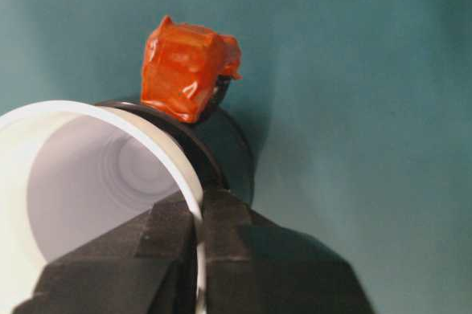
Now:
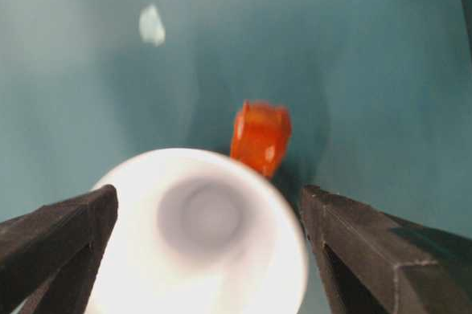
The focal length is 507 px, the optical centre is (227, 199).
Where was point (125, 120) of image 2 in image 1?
[49, 65]
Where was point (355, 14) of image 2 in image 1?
out of view
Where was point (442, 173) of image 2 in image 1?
[453, 126]
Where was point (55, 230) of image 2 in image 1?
on the gripper
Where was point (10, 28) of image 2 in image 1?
out of view
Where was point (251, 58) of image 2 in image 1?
out of view
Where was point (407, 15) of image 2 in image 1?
out of view
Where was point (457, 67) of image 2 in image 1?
out of view
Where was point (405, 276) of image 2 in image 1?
on the gripper
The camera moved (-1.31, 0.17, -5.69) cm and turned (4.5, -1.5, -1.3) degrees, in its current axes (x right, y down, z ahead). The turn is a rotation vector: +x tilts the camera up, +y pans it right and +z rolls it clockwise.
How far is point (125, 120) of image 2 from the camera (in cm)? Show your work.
Match in image 1: (49, 65)
Lens distortion: small
With the camera's turn undone = (49, 65) rotated by (-4.5, 1.5, 1.3) degrees = (69, 104)
Shift in x = 69 - 125 = -56 px
Pixels from centre = 69 - 227 = -158 px
Depth = (focal length * move right - pixels from centre * move ahead) / shift = (507 * (-1.31) - (-158) * (-5.69)) / (-56) = (-664.17 - 899.02) / (-56) = -1563.19 / (-56) = 27.9 cm
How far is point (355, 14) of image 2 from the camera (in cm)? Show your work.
Match in image 1: out of view, so can't triangulate
Estimated depth ≈ 24.9 cm
